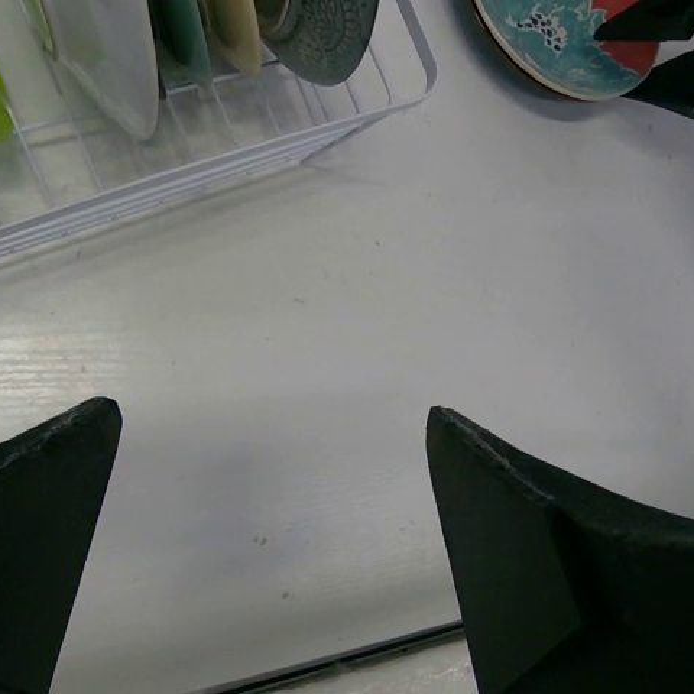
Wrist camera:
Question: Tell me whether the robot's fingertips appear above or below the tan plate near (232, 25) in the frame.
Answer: The robot's fingertips appear below the tan plate near (232, 25) in the frame.

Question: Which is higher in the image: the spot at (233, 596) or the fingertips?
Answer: In the image, the fingertips appear higher than the spot at (233, 596).

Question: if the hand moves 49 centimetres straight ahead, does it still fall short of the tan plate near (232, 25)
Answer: no

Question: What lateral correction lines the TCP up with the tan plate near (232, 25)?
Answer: Measured left/right from the fingertips, the tan plate near (232, 25) sits 2.7 centimetres to the left.

